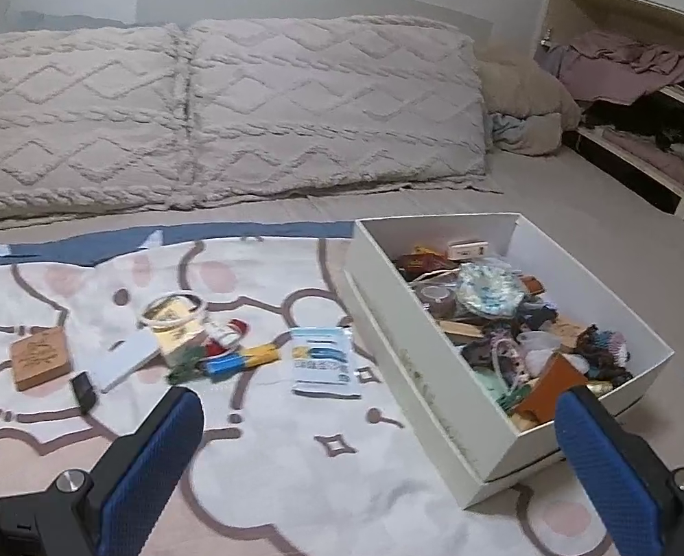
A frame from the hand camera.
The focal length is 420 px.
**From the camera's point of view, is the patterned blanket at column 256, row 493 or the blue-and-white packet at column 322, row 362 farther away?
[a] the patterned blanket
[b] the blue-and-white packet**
b

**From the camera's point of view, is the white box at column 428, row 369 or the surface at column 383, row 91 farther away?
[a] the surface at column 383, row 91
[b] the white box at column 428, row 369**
a

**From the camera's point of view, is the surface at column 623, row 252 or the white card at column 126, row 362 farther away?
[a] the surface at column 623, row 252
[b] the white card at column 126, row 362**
a

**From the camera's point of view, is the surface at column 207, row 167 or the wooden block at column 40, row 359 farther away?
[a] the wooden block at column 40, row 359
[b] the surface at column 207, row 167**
b

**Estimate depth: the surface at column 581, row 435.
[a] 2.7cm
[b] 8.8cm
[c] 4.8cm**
b

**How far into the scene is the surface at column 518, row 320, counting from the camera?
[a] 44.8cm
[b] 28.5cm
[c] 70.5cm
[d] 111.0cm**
a

